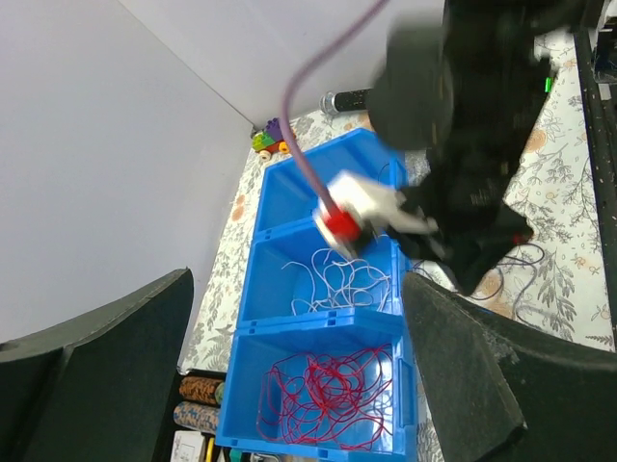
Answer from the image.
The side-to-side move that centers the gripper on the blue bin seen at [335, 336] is 4 cm to the right.
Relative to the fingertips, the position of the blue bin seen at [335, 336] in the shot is lower.
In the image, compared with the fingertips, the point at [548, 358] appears lower.
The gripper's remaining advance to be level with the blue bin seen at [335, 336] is 13 cm.
